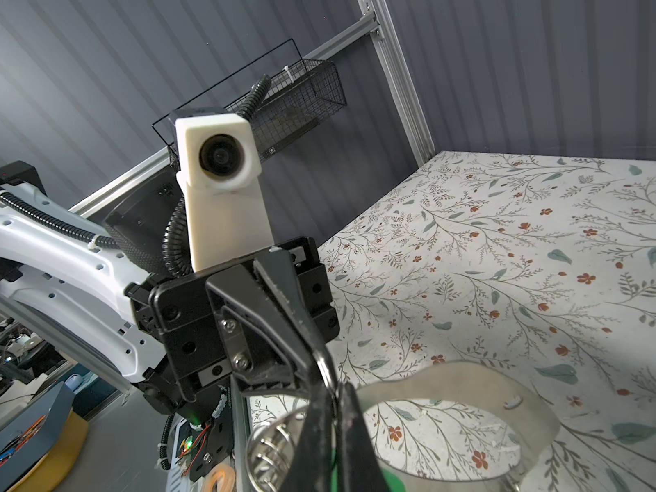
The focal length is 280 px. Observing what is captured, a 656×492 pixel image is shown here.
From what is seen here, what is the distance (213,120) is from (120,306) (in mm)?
230

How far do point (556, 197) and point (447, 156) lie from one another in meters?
0.353

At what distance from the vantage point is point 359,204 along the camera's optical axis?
0.845 metres

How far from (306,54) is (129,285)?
64.2cm

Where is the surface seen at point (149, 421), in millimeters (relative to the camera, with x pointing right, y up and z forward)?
(-358, -330, 573)

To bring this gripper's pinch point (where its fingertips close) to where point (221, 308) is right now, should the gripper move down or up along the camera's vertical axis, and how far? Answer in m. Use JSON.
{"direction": "up", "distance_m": 0.019}

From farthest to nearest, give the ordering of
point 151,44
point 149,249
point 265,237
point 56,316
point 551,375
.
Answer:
point 151,44 > point 56,316 > point 551,375 > point 149,249 > point 265,237

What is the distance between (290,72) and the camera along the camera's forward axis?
0.656 m

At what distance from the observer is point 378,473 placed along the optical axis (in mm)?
61

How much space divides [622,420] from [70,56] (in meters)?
0.936

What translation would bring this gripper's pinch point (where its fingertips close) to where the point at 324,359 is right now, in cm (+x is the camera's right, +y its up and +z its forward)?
(-0.3, 1.0, 0.5)

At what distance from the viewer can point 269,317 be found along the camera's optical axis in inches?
4.74

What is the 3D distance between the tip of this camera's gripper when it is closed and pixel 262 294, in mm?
57

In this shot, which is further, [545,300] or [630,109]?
[630,109]

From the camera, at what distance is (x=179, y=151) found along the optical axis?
13.3cm

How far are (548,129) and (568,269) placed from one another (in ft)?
1.064

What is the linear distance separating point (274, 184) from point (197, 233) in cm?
60.8

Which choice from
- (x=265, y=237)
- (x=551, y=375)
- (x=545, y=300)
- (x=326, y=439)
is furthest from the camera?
(x=545, y=300)

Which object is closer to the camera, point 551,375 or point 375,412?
point 551,375

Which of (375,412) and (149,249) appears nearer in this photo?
(149,249)

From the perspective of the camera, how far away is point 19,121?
1.759 ft

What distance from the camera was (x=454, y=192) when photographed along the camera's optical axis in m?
0.606

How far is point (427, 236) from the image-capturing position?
0.544 metres

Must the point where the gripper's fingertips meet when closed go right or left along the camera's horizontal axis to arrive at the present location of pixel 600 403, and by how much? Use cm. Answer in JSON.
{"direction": "right", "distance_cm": 24.3}

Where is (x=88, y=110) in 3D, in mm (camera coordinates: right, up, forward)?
(-483, 258, 565)

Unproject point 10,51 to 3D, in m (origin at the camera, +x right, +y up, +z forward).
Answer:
(-0.574, 0.332, 0.507)

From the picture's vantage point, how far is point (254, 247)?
0.176 meters
